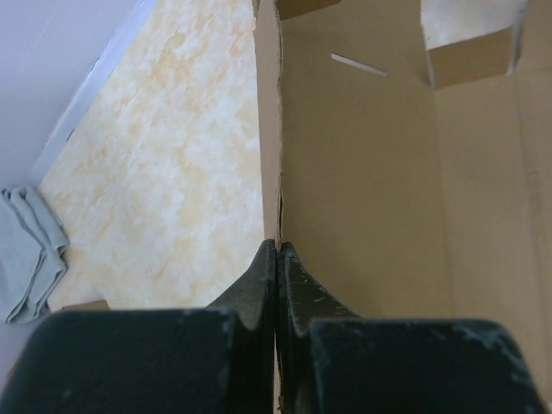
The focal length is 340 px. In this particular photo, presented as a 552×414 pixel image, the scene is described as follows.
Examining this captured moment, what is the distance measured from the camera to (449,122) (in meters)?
0.263

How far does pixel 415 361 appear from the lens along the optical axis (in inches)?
1.22

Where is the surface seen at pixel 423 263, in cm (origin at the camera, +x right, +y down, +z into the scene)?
(10.1, 3.9, 23.6)

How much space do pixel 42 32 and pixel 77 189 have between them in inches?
8.97

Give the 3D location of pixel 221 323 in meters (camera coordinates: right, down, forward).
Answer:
(-0.006, 0.012, 0.034)

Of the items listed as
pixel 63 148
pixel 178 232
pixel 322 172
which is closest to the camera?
pixel 322 172

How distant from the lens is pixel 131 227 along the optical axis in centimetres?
47.4

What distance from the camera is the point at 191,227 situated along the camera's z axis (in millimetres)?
422

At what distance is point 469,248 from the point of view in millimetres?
248

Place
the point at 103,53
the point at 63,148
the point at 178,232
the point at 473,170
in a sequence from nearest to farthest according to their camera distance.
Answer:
the point at 473,170
the point at 178,232
the point at 103,53
the point at 63,148

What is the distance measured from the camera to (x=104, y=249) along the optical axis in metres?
0.498

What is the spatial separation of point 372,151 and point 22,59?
52.1 centimetres

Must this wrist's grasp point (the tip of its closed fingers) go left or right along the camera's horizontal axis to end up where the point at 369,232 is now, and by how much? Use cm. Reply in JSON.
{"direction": "right", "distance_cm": 5.6}

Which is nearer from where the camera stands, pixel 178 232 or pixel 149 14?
pixel 178 232

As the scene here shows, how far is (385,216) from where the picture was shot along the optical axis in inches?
8.88

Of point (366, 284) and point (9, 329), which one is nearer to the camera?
point (366, 284)

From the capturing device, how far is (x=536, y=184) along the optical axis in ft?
0.792

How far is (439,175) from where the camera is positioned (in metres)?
0.258

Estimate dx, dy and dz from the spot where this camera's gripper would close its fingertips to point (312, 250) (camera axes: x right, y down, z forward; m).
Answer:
(0.018, 0.006, 0.046)

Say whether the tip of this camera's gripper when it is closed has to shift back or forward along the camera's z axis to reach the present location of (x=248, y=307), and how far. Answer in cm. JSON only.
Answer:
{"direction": "back", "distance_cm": 6.9}

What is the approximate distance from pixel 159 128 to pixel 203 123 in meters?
0.077

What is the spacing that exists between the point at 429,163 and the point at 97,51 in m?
0.524

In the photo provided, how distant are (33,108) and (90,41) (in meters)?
0.143

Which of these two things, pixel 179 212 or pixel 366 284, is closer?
pixel 366 284

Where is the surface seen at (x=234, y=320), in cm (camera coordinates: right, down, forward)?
(-0.5, 1.2, 3.7)

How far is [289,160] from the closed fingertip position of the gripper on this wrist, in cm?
6.9

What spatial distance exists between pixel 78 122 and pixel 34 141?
0.090m
